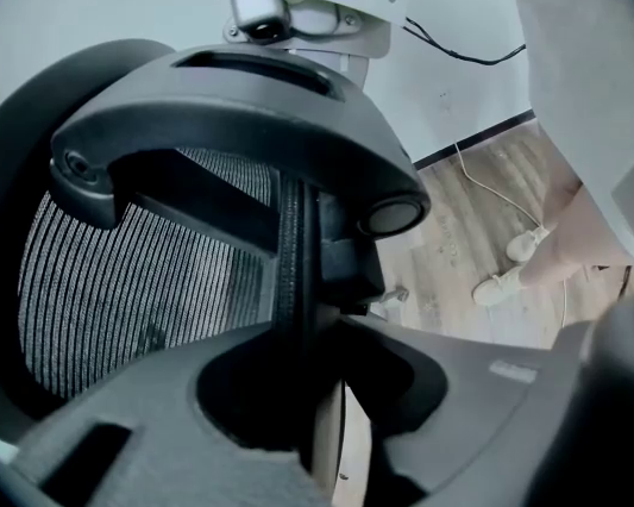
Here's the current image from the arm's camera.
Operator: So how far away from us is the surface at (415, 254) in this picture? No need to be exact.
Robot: 89 centimeters
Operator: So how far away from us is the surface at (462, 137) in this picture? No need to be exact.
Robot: 68 centimeters
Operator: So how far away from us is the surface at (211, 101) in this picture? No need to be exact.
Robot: 3 centimeters
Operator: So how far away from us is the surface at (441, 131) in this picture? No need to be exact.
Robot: 67 centimeters
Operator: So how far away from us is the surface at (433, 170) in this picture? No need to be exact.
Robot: 88 centimeters
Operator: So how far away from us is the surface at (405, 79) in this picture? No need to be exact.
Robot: 47 centimeters
